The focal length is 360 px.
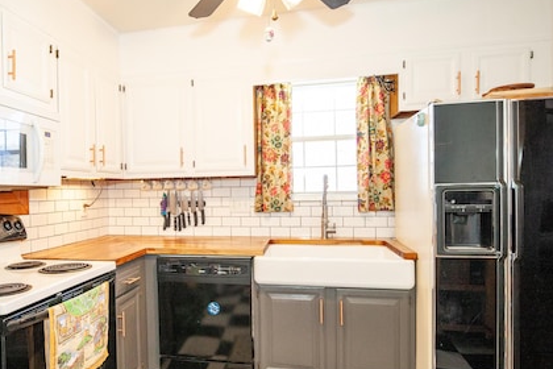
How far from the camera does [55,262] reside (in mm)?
1829

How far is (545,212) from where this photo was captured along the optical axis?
2.00 meters

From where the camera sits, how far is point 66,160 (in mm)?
2073

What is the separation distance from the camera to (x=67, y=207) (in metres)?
2.44

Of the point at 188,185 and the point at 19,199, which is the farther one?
the point at 188,185

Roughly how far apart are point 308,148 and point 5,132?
2.17 metres

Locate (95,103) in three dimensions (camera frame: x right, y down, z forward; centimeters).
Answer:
(-129, -58, 242)

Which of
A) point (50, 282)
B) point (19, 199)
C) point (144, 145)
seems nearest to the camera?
point (50, 282)

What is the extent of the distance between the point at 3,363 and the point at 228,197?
202cm

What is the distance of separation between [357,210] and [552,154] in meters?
1.20

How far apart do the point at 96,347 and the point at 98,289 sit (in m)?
0.28

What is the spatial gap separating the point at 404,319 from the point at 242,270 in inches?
39.3

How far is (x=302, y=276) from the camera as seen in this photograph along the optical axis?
2267mm

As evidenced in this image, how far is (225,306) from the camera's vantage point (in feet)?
7.48

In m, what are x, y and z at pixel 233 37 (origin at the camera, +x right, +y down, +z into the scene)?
(-0.35, -1.12, 2.80)

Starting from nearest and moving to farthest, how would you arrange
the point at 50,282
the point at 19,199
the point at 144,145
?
the point at 50,282
the point at 19,199
the point at 144,145

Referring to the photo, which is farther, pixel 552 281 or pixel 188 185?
pixel 188 185

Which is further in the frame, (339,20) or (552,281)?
(339,20)

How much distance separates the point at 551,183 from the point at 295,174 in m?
1.58

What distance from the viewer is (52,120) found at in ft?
5.77

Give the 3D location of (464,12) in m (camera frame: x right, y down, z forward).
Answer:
(1.22, -1.14, 2.71)

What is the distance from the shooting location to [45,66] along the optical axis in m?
1.90

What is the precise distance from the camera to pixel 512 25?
269 centimetres
